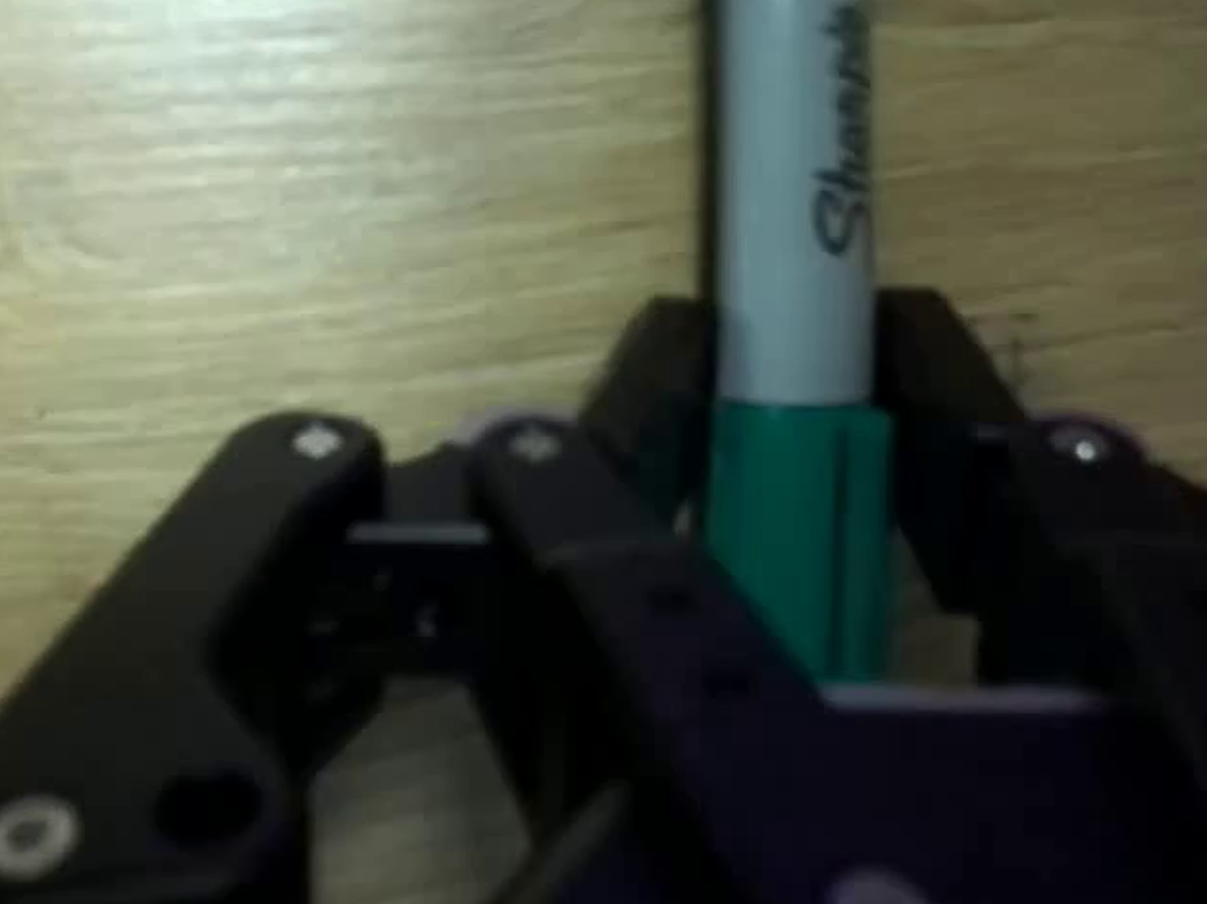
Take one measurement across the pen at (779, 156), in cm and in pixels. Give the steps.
Physical span ≈ 1.8 cm
Opposite edges: (708, 159), (869, 153)
Span in pixels = √((869 - 708)² + (159 - 153)²) = 161 px
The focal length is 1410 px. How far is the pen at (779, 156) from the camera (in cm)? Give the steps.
Depth = focal length × physical span / span in pixels = 1410 × 1.8 / 161 = 15.8 cm
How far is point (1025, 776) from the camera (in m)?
0.090
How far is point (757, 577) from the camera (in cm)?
10.0
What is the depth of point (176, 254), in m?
0.169
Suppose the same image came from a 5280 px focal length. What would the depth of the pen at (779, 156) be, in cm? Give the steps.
Depth = focal length × physical span / span in pixels = 5280 × 1.8 / 161 = 59.0 cm
